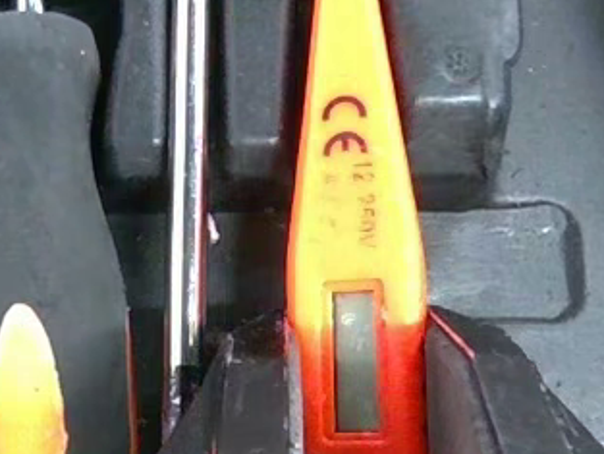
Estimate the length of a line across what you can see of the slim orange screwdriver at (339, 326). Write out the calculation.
Real size ≈ 1.6 cm
Opposite edges: (288, 328), (425, 323)
Size in the image = √((425 − 288)² + (328 − 323)²) = 137 px
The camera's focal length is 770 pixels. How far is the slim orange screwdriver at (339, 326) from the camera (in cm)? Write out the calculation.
Depth = focal length × real size ÷ size in the image = 770 × 1.6 ÷ 137 = 9.0 cm
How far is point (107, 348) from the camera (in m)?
0.09
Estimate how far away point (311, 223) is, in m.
0.09
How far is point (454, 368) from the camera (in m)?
0.08
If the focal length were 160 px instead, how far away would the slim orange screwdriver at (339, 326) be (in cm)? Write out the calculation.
Depth = focal length × real size ÷ size in the image = 160 × 1.6 ÷ 137 = 1.9 cm
